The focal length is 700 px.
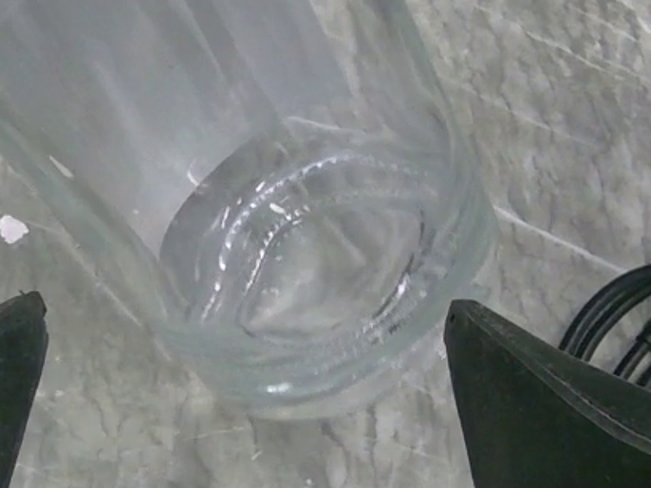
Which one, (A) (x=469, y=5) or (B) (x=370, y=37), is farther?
(A) (x=469, y=5)

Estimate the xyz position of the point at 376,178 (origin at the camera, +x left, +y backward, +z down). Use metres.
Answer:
(-0.018, -0.253, -0.024)

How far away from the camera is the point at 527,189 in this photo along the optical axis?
0.280 meters

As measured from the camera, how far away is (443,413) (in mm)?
263

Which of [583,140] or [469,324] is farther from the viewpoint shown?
[583,140]

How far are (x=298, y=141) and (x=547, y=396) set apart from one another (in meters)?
0.158

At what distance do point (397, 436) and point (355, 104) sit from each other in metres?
0.121

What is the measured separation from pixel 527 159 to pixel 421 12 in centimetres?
7.2

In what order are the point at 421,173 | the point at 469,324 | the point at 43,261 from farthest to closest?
the point at 421,173 > the point at 43,261 > the point at 469,324

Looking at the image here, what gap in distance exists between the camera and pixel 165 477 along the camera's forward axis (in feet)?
0.778

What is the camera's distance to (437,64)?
0.276m

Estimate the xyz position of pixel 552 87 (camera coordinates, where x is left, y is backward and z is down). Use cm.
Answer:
(-9.1, -28.8, -6.4)

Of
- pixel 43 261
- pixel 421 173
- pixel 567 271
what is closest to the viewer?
pixel 43 261

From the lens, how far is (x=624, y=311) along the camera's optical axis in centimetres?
27.7

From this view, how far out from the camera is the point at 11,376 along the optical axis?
12.8 centimetres

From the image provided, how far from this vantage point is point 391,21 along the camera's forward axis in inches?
10.49

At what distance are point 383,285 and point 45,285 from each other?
11.8 cm

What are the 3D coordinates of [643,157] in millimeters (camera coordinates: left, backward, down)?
(-129, -294, -35)

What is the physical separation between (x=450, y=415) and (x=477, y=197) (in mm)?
82

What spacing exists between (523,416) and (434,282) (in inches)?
5.97

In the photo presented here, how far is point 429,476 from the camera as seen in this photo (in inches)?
10.18

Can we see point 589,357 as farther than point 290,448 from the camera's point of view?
Yes

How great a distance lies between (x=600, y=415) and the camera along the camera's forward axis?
3.45 inches
